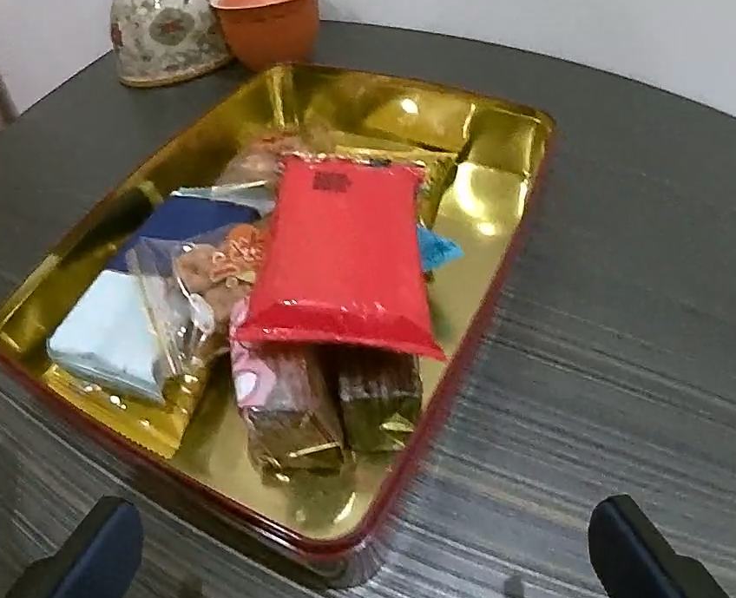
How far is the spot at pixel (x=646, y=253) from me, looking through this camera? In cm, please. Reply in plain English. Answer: From the lens, the spot at pixel (x=646, y=253) is about 25.4cm away.
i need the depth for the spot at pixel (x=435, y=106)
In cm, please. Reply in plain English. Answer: The distance from the camera to the spot at pixel (x=435, y=106) is 28.5cm.
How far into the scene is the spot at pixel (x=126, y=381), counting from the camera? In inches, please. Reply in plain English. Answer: In this image, the depth of the spot at pixel (x=126, y=381) is roughly 6.9in.
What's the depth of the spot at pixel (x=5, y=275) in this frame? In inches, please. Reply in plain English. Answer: Along the camera's viewing axis, the spot at pixel (x=5, y=275) is 10.7in out.
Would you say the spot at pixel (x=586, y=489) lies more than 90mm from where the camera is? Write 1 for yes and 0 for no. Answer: 1
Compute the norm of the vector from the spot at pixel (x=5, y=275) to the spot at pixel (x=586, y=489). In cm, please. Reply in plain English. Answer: Straight-line distance, the spot at pixel (x=5, y=275) to the spot at pixel (x=586, y=489): 32.7cm.
